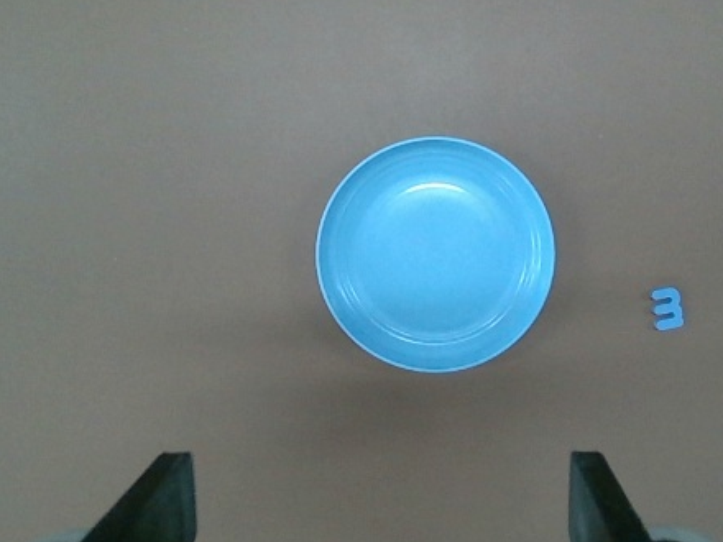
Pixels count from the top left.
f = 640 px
Operator: In the approach direction, what's the distance between the fingertips and the blue plate at pixel 436,238 in centimeters?
Robot: 38.8
Operator: Tell me how to nudge the arm so it's aiming right at the blue plate at pixel 436,238. Use centimeters.
Robot: right by 2.0, up by 1.7
